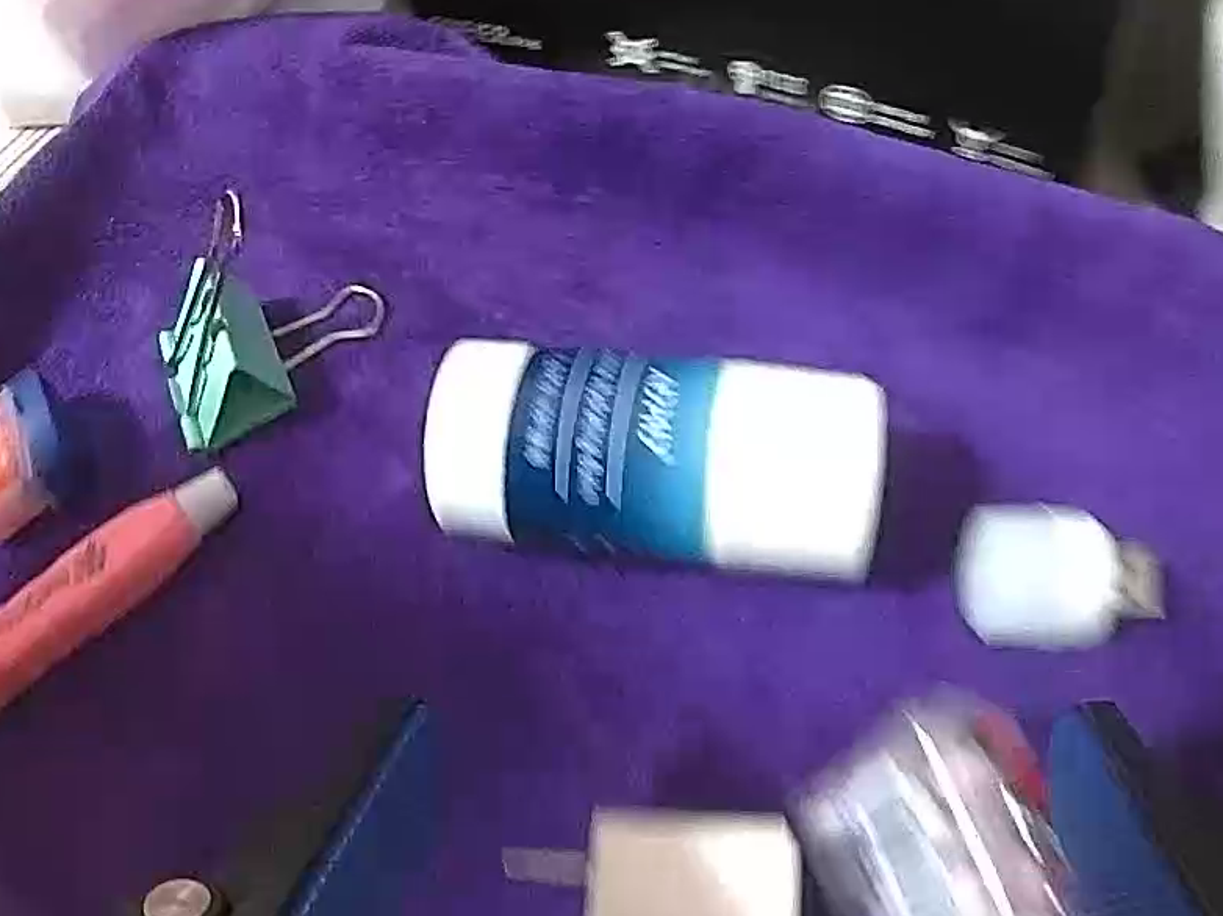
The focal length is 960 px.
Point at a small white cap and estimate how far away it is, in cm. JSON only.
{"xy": [1050, 579], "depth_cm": 15.7}
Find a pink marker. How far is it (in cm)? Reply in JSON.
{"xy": [72, 594], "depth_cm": 15.7}
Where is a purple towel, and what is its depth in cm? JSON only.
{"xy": [729, 211], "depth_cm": 21.1}
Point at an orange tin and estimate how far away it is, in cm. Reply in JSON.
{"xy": [10, 461], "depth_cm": 16.7}
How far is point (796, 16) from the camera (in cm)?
22.4
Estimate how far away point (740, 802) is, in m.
0.153
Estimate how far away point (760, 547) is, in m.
0.157
